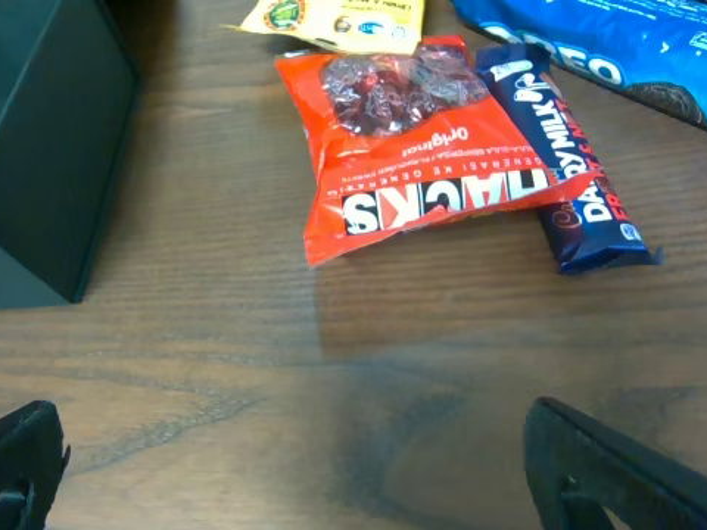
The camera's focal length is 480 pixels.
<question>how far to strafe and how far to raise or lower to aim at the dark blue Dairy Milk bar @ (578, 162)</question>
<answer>Move the gripper 0.126m to the right and 0.025m up.</answer>
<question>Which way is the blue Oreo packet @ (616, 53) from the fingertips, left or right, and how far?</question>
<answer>Maybe 0.157m to the right.</answer>
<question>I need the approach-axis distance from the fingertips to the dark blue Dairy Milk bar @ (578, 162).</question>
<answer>Close to 0.135m.</answer>
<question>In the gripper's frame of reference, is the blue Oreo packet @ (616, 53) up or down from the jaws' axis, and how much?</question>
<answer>Approximately 0.068m up.</answer>
